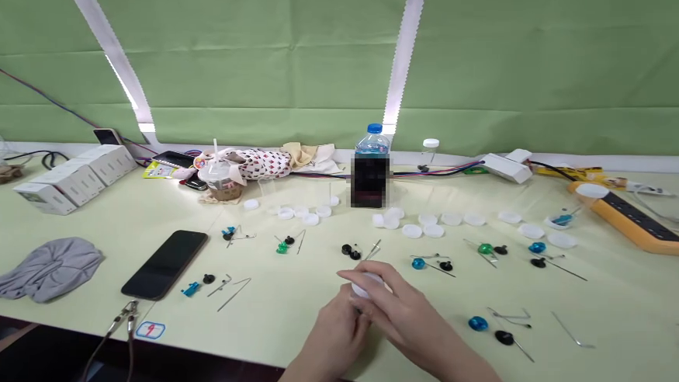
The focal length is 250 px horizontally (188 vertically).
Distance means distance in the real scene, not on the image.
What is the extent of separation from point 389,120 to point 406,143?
95 mm

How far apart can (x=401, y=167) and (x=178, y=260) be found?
24.44 inches

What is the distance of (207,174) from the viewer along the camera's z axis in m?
0.530

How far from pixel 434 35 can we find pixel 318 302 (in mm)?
668

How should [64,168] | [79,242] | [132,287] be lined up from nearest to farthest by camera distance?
1. [132,287]
2. [79,242]
3. [64,168]

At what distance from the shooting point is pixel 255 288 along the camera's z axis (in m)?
0.424

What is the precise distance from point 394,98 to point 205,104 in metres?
0.519

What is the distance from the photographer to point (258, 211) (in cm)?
57.5

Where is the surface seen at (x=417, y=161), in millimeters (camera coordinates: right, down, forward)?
(207, -110, 710)

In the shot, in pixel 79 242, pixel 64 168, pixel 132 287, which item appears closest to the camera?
pixel 132 287

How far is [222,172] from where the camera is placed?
549 millimetres

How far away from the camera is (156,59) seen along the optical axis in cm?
52.7

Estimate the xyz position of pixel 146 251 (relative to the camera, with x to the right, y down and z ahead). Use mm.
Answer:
(-386, 164, 461)

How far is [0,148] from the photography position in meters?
0.754

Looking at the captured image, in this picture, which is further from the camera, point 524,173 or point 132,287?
point 524,173

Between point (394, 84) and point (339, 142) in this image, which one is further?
point (339, 142)

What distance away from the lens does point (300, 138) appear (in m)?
0.687

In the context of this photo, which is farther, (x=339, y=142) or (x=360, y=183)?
(x=339, y=142)

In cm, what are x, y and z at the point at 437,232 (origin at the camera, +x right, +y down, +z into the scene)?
(18.8, 10.5, 54.5)

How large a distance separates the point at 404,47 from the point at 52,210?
3.330ft

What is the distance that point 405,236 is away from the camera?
0.534 m

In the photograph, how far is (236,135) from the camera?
0.662 meters

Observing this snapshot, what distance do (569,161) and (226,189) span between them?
3.074 feet
